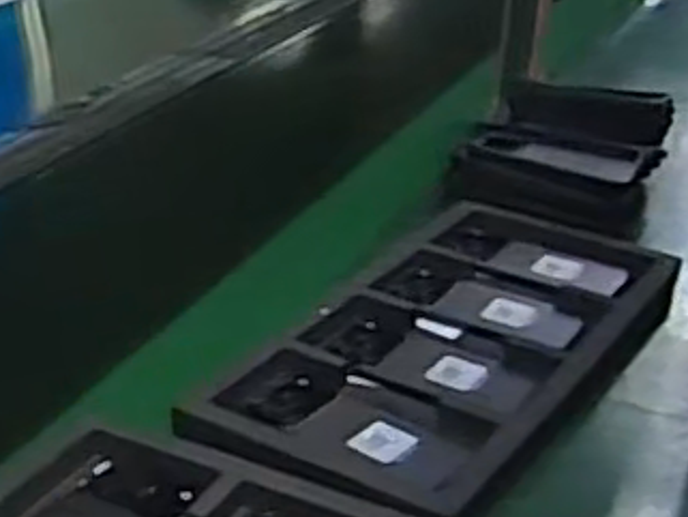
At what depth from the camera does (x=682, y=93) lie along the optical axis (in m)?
2.110

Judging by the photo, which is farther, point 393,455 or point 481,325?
point 481,325

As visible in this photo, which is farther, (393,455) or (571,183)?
(571,183)

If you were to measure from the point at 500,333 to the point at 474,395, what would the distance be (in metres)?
0.113

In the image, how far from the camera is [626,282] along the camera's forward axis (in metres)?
1.177

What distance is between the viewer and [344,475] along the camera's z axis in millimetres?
839

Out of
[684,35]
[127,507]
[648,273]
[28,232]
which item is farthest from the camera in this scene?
[684,35]

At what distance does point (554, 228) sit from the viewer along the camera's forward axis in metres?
1.260

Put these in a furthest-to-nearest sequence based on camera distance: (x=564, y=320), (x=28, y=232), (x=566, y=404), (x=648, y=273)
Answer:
(x=28, y=232), (x=648, y=273), (x=564, y=320), (x=566, y=404)

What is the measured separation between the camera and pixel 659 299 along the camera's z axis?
1.187 m

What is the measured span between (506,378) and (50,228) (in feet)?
1.884

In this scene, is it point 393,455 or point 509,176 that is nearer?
point 393,455

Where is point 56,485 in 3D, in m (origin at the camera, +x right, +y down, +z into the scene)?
(-0.191, 0.151, 0.836)

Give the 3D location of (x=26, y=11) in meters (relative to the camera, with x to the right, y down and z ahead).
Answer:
(-0.710, -0.551, 2.861)

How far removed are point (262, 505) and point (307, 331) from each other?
0.759ft

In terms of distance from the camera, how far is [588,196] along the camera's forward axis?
1.277 meters

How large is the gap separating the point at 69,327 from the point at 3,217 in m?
0.140

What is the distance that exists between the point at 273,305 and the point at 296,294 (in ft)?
0.123

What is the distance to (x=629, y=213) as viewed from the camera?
1274 mm

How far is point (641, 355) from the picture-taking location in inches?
42.78

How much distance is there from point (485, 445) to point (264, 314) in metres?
0.237

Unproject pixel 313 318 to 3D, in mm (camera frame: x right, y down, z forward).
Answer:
(-24, 49, 1029)

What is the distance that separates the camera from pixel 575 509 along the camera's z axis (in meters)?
0.894
